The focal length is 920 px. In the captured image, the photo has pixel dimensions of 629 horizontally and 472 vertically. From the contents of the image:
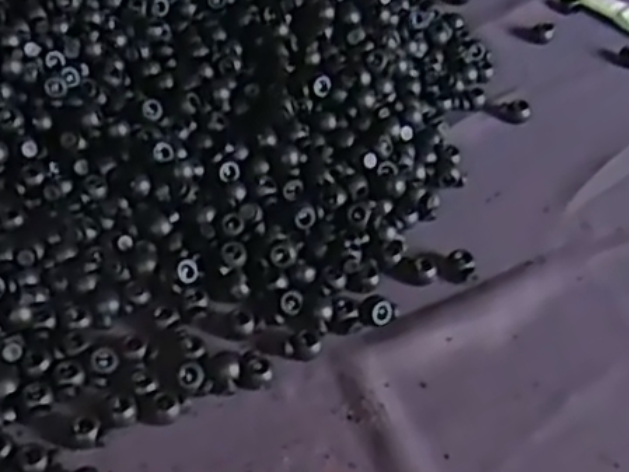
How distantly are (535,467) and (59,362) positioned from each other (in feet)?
0.73

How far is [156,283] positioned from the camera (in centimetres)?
45.3

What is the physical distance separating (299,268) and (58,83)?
0.18 m

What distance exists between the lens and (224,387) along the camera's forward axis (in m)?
0.42

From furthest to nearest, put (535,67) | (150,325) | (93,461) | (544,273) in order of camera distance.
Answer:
(535,67)
(544,273)
(150,325)
(93,461)

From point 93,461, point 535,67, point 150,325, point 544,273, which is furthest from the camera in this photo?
point 535,67

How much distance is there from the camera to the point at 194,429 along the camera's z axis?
16.20 inches

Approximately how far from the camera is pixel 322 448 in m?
0.41

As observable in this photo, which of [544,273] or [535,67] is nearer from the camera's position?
[544,273]

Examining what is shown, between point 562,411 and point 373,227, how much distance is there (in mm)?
135

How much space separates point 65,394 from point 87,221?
0.332ft

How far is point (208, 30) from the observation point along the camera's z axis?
1.897 ft

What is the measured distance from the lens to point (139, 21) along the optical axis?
0.56 metres

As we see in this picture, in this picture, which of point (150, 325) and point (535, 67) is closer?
point (150, 325)

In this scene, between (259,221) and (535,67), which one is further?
(535,67)

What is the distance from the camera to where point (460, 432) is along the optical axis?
1.388ft

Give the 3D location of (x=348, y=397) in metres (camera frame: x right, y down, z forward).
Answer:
(0.016, 0.076, 0.431)

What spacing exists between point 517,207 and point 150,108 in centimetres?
21.5

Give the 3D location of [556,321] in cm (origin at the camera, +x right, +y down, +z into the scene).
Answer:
(12.4, 4.4, 47.0)

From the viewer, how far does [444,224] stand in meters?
0.51

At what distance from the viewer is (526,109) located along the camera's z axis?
576 mm

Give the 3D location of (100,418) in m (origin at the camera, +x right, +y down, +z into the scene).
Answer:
(-0.095, 0.080, 0.406)

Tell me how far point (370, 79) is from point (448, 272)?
0.13m
